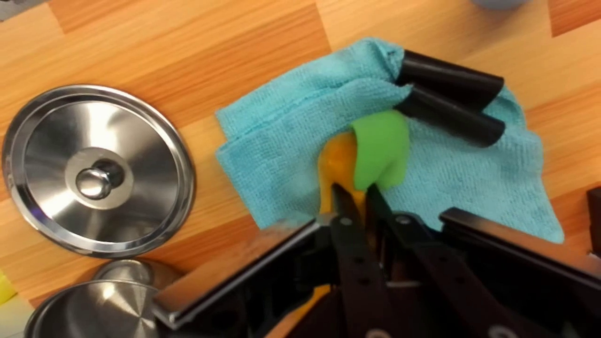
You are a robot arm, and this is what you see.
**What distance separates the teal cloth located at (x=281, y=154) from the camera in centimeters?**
17.1

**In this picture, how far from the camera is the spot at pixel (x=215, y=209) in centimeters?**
19.8

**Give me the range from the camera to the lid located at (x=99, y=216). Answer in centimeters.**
19.5

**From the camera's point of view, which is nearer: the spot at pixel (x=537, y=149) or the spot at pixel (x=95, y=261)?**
spot at pixel (x=537, y=149)

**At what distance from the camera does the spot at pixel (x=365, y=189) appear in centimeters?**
15.7

